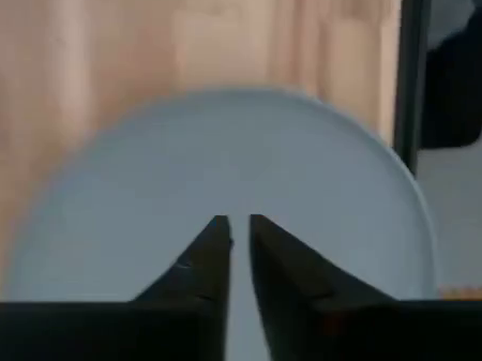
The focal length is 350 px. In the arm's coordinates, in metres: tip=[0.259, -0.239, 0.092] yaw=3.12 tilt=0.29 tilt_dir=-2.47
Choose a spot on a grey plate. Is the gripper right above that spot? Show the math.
Grey plate: pixel (225, 159)
Spot straight below the gripper: (187, 179)
Offset right in the picture ~ 0.022 m
Offset up in the picture ~ 0.011 m
Picture right, in the arm's axes = (cos(yaw), sin(yaw)) = (cos(3.12), sin(3.12)) = (-1.000, 0.022)
Picture up, in the arm's axes = (-sin(yaw), cos(yaw)) = (-0.022, -1.000)
Move = offset right * picture right + offset up * picture up = 0.022 * (-1.000, 0.022) + 0.011 * (-0.022, -1.000) = (-0.022, -0.011) m
New position = tip + move = (0.259, -0.239) + (-0.022, -0.011) = (0.237, -0.250) m
Distance to move = sqrt((-0.022)**2 + (-0.011)**2) = 0.025 m
Lined up (within 0.02 m)? 0.025 >= 0.02, so no
